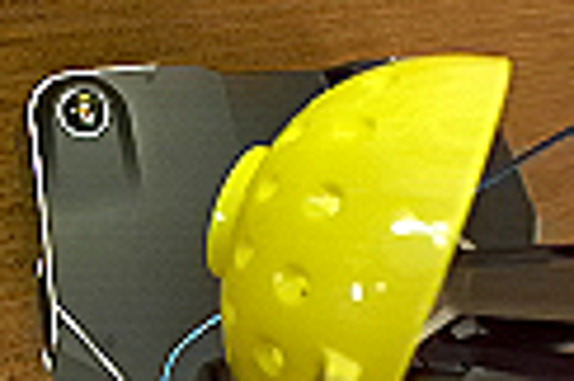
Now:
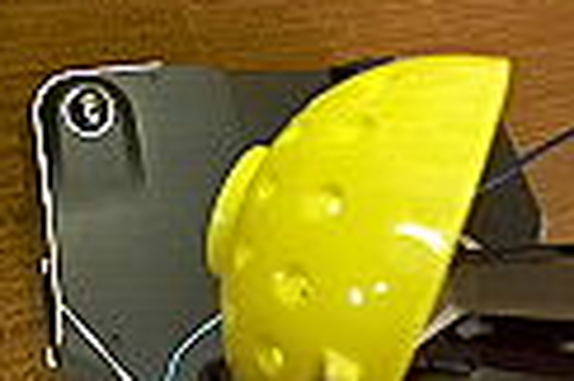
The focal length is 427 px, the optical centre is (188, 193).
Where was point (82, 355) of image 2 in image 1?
[77, 356]
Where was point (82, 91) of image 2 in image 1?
[77, 91]
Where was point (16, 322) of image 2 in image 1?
[9, 323]
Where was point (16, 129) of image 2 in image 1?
[9, 128]
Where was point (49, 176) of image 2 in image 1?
[44, 177]
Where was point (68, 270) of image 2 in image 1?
[63, 273]
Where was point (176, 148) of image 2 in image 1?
[171, 148]
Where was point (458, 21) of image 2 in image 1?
[454, 22]
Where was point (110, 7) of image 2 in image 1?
[105, 5]
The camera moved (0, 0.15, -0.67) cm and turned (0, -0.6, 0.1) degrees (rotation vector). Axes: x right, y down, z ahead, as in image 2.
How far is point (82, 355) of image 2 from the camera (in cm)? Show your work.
In image 1: (77, 356)
Lens distortion: small
With the camera's turn undone = (77, 356) rotated by (0, 0.6, -0.1) degrees = (82, 356)
Disparity in y = 356 - 355 = 1 px, too small to triangulate
Depth by eye ≈ 43.1 cm
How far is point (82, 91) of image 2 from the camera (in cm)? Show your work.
In image 1: (77, 91)
Lens distortion: small
With the camera's turn undone = (77, 91) rotated by (0, 0.6, -0.1) degrees = (82, 91)
Disparity in x = 82 - 82 = 0 px, too small to triangulate
Depth by eye ≈ 47.9 cm
